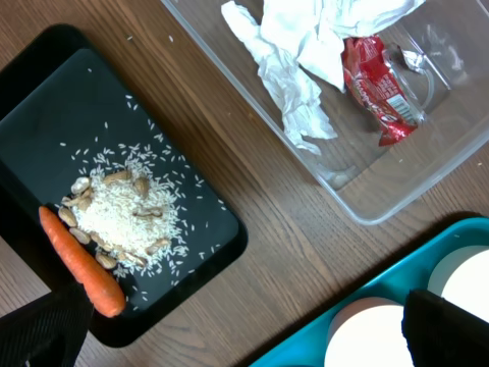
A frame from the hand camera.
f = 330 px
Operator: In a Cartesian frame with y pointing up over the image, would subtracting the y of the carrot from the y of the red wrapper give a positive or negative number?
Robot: positive
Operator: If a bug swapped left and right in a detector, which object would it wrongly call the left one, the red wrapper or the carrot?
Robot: the red wrapper
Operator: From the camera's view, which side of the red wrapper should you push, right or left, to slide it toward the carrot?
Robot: right
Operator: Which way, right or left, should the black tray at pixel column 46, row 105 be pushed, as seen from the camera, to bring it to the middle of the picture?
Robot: right
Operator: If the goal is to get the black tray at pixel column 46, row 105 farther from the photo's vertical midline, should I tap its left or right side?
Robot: right
